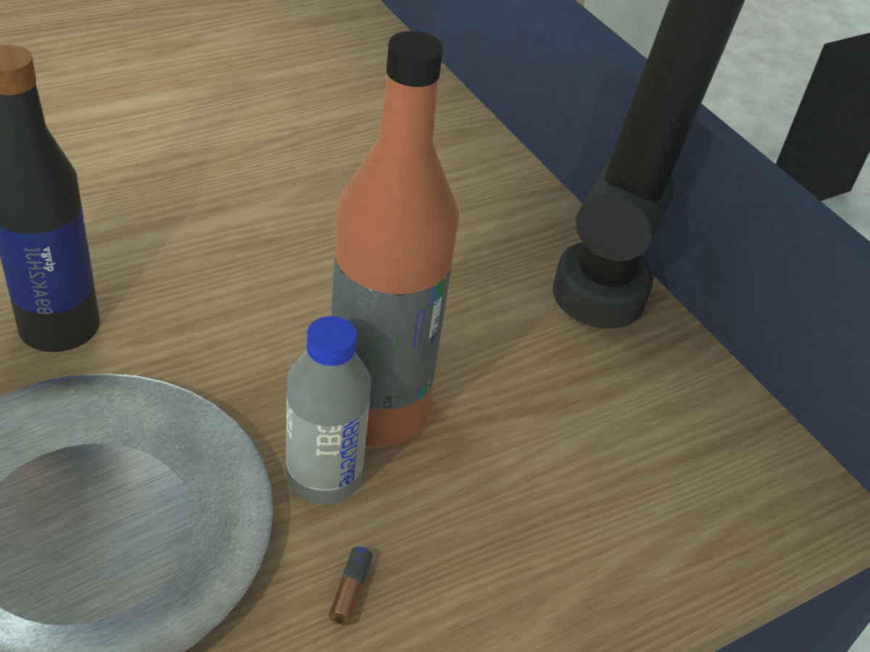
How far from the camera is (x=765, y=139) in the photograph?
95.33 inches

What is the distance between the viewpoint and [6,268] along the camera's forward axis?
745 millimetres

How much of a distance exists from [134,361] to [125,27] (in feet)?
1.612

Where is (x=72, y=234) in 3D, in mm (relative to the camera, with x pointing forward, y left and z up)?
(734, 251, 63)

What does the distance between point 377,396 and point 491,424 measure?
107mm

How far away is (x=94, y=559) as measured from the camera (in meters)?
0.669

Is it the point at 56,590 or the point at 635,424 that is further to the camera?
the point at 635,424

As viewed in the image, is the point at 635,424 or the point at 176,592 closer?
the point at 176,592

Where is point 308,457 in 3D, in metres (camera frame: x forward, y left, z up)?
(0.690, 0.082, -0.085)

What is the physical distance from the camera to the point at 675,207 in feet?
2.887

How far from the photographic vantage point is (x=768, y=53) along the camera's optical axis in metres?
2.711

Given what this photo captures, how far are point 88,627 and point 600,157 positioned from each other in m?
0.578

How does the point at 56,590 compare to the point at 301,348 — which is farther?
the point at 301,348

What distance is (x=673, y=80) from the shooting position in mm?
725

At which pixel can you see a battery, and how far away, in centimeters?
(350, 586), 66.4 centimeters

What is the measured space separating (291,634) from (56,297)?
0.297 meters

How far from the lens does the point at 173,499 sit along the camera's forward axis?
0.707 metres

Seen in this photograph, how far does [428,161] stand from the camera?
2.038ft
